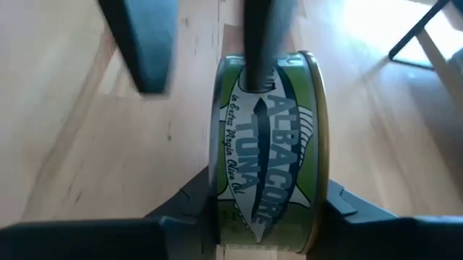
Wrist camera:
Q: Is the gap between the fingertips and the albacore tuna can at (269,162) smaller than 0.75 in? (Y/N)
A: N
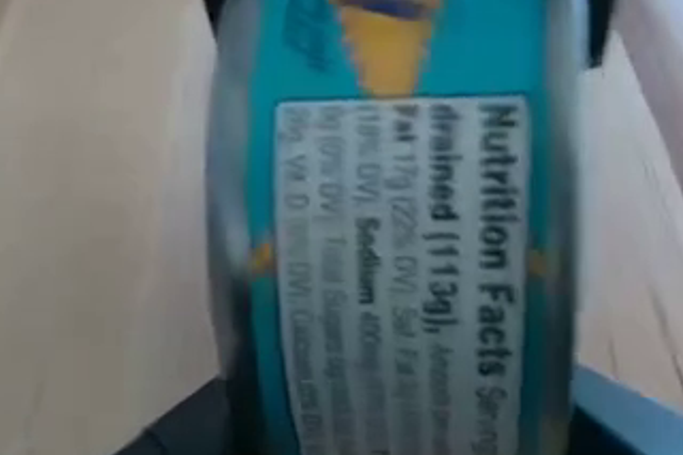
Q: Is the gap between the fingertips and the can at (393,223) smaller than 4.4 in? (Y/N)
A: Y
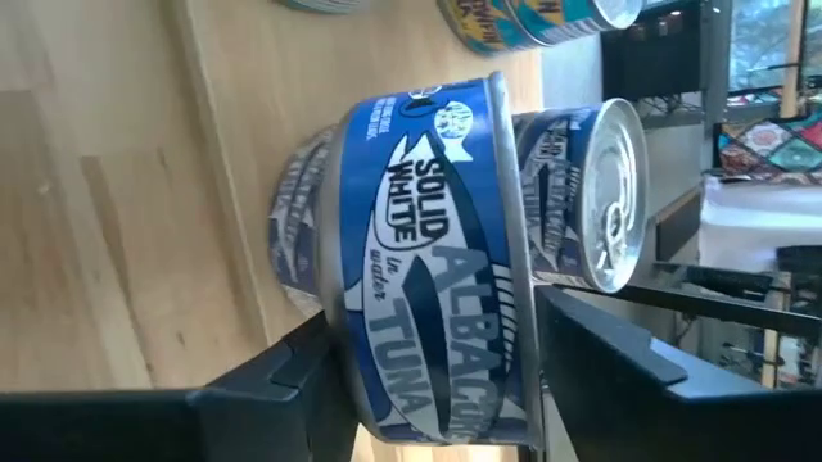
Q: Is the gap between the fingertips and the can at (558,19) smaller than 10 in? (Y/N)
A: Y
